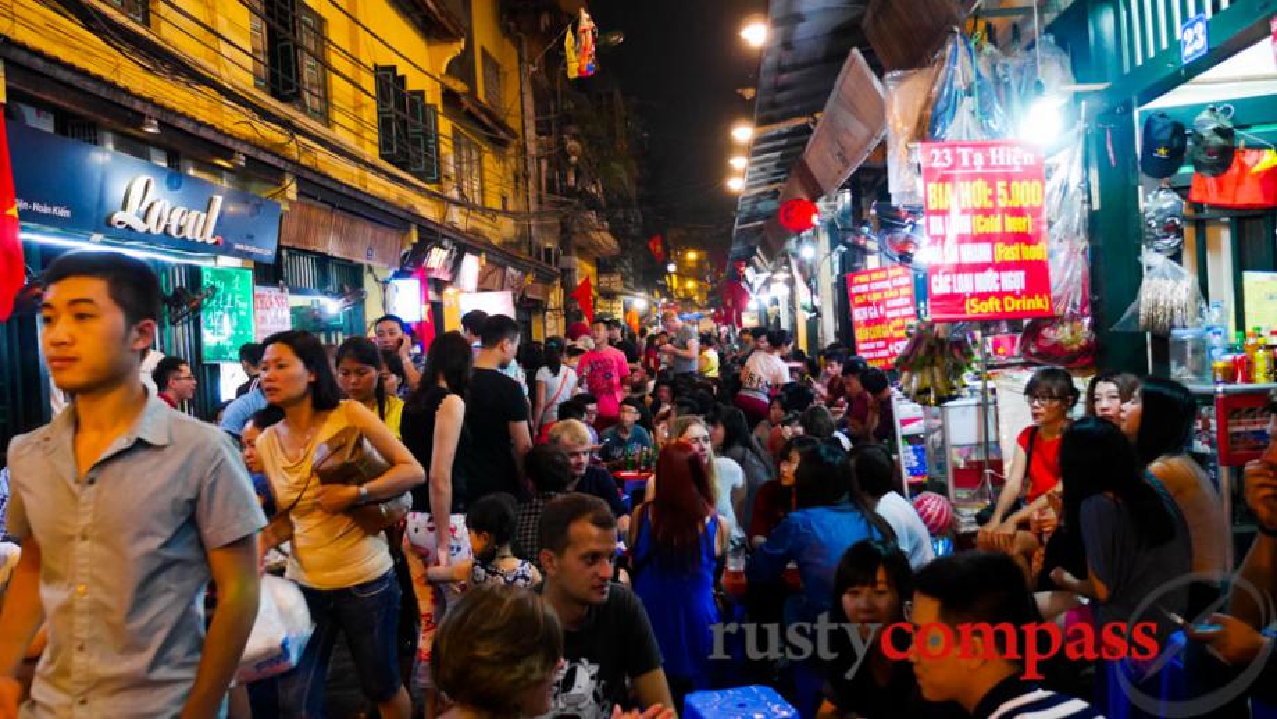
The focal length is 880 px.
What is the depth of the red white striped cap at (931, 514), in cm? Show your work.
Opposite edges: (924, 491), (949, 534)
Actual size ≈ 34.4 cm
Apparent size = √((949 - 924)² + (534 - 491)²) = 50 px
Distance from the camera = focal length · actual size / apparent size = 880 · 34.4 / 50 = 605.4 cm
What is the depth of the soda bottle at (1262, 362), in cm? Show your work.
Opposite edges: (1264, 335), (1264, 383)
Actual size ≈ 30.7 cm
Apparent size = 383 - 335 = 48 px
Distance from the camera = focal length · actual size / apparent size = 880 · 30.7 / 48 = 562.8 cm
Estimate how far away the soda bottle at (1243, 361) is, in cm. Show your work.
Opposite edges: (1244, 343), (1241, 383)
Actual size ≈ 26.3 cm
Apparent size = √((1244 - 1241)² + (383 - 343)²) = 40 px
Distance from the camera = focal length · actual size / apparent size = 880 · 26.3 / 40 = 578.6 cm
